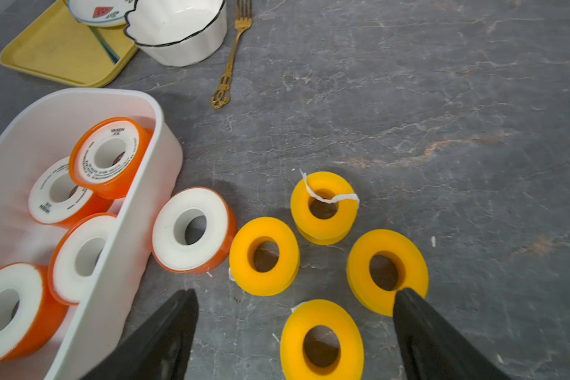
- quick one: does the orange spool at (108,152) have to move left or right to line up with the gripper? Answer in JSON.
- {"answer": "right"}
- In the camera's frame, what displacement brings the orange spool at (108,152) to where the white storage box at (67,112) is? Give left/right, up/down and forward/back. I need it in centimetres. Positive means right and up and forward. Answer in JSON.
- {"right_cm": -6.8, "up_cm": 4.2, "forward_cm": 3.0}
